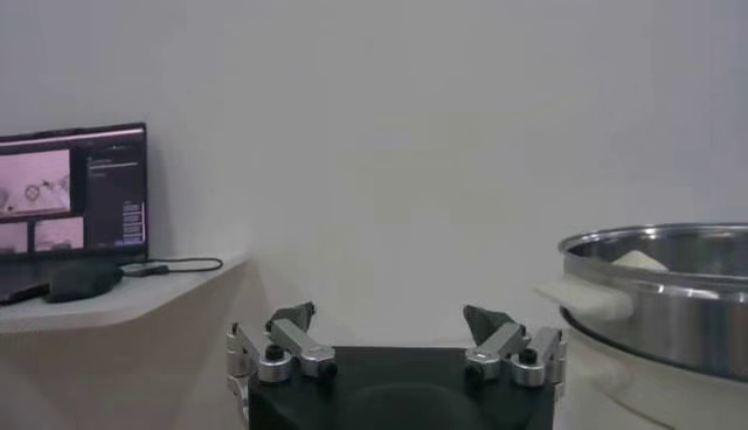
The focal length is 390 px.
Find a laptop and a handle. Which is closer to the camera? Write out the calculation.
Laptop: at (74, 186), depth ≈ 69.8 cm
Handle: at (590, 300), depth ≈ 32.1 cm
Comparison: 32.1 < 69.8
Answer: handle
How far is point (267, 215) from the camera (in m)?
0.716
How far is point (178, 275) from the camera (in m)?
0.537
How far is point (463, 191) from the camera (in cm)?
68.5
